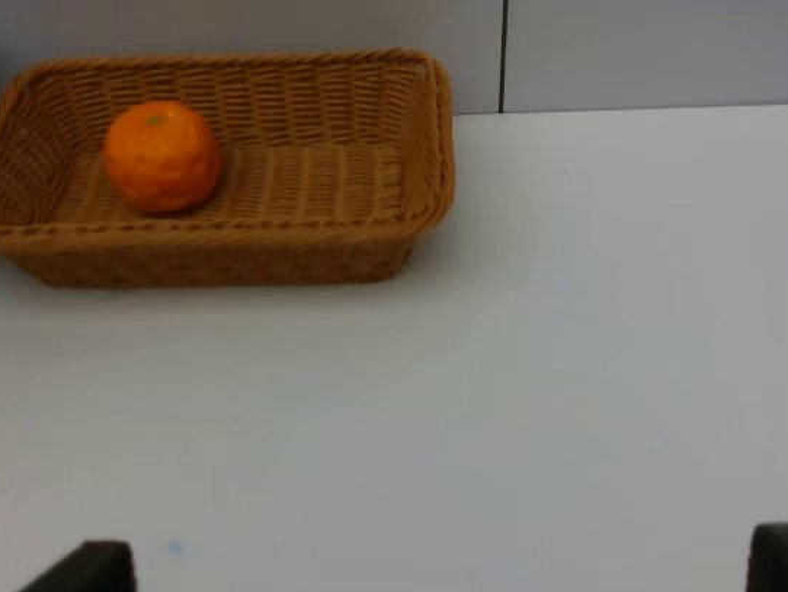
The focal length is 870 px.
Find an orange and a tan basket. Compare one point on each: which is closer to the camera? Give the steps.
Orange: at (162, 156), depth ≈ 55.7 cm
Tan basket: at (336, 138), depth ≈ 63.8 cm
Depths: 55.7 < 63.8
Closer: orange
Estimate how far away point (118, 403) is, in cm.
49.5
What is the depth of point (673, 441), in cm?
46.3
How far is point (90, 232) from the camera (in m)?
0.49
